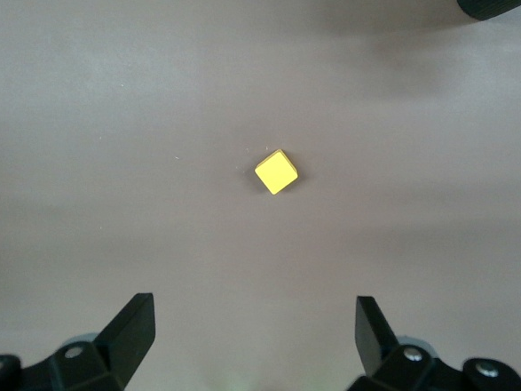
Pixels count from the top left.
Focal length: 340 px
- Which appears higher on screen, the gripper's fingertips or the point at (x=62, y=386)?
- the gripper's fingertips
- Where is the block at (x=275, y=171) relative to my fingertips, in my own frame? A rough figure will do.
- 1 centimetre to the right, 3 centimetres up and 37 centimetres forward
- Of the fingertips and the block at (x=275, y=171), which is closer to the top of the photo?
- the block at (x=275, y=171)
